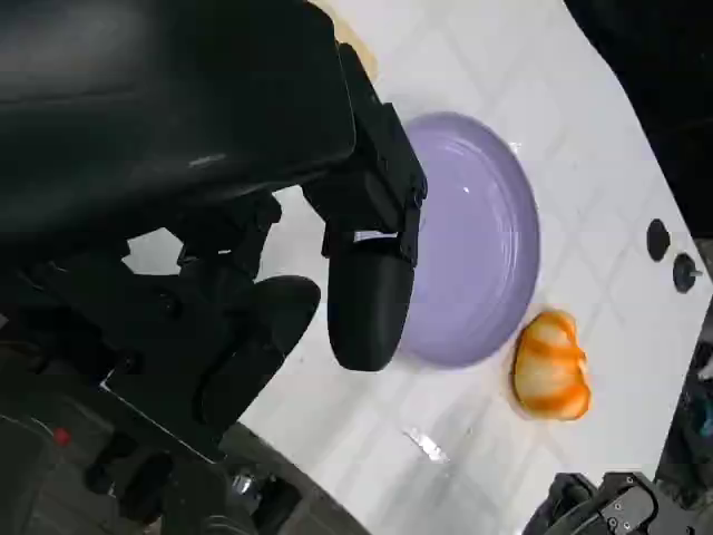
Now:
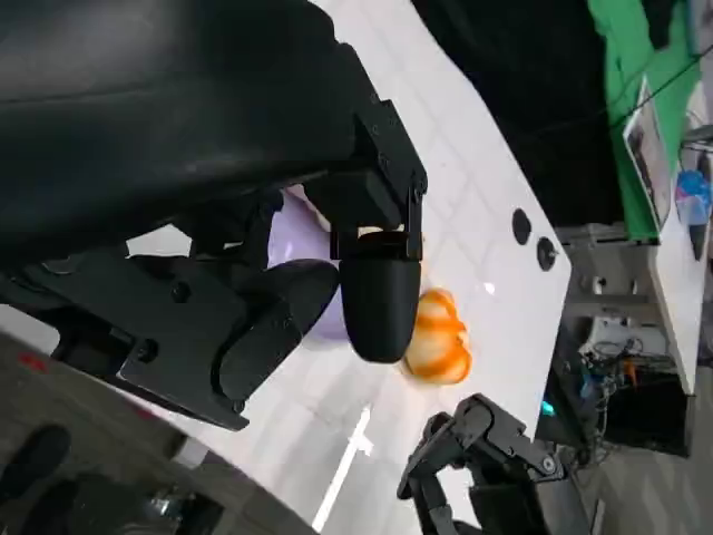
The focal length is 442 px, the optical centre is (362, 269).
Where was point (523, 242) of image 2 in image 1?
[657, 258]
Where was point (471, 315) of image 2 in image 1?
[591, 341]
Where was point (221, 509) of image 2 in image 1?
[298, 496]
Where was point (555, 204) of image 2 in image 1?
[693, 213]
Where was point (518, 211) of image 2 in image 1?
[655, 222]
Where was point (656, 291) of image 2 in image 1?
out of view
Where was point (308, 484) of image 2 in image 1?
[397, 516]
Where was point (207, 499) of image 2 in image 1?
[286, 483]
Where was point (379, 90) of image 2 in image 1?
[508, 81]
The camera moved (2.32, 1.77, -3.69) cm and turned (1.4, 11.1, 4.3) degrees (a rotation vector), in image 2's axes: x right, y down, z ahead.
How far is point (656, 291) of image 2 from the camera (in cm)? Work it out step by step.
In image 1: out of view, so can't triangulate
Depth ≈ 115.4 cm
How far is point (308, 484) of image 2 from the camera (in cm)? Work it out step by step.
In image 1: (397, 516)
Lens distortion: small
Corrected for the turn = (397, 516) rotated by (-1.4, -11.1, -4.3) degrees = (330, 530)
Disparity in y = 530 - 484 = 46 px
Pixels from centre = 530 - 269 = 261 px
Depth = (focal length * move down - pixels from centre * move ahead) / disparity = (442 * 1.77 - 261 * (-3.69)) / 46 = (782.34 - (-963.09)) / 46 = 1745.43 / 46 = 37.9 cm
